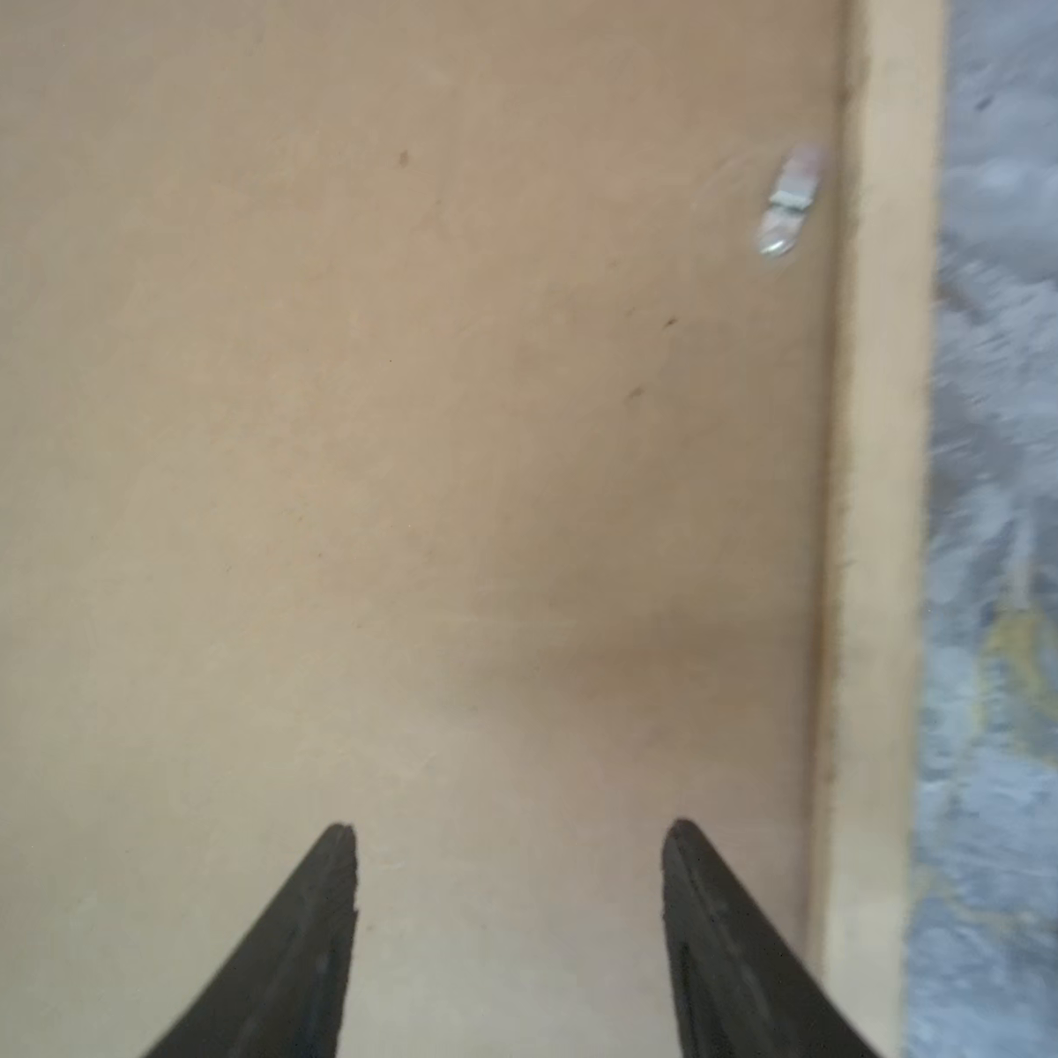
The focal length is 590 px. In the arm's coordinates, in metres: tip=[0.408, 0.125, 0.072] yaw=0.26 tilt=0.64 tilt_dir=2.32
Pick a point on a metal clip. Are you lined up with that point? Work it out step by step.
Metal clip: at (789, 197)
Going straight down, the gripper lands at: (579, 755)
Offset right in the picture ~ 0.054 m
Offset up in the picture ~ 0.123 m
Picture right, in the arm's axes = (cos(yaw), sin(yaw)) = (cos(0.26), sin(0.26)) = (0.966, 0.257)
Picture up, in the arm's axes = (-sin(yaw), cos(yaw)) = (-0.257, 0.966)
Move = offset right * picture right + offset up * picture up = 0.054 * (0.966, 0.257) + 0.123 * (-0.257, 0.966) = (0.021, 0.133) m
New position = tip + move = (0.408, 0.125) + (0.021, 0.133) = (0.429, 0.258) m
Distance to move = sqrt(0.021**2 + 0.133**2) = 0.135 m
Lined up (within 0.02 m)? 0.135 >= 0.02, so no
